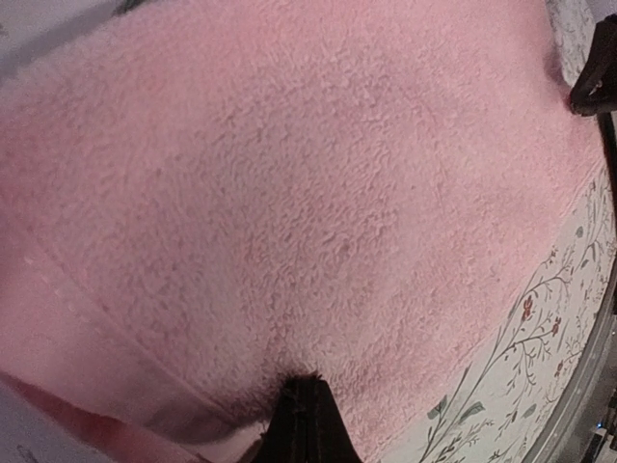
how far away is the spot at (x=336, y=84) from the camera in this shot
About 4.0 inches
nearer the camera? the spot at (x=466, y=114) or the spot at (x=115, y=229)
The spot at (x=115, y=229)
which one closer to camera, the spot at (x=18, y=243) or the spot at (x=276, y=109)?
The spot at (x=18, y=243)
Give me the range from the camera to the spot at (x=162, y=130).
About 3.1 inches
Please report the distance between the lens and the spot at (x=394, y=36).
About 4.3 inches
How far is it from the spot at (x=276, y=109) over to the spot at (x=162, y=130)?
About 1.3 inches
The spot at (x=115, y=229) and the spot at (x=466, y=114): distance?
About 5.6 inches
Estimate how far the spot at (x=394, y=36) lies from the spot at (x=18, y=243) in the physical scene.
About 5.6 inches
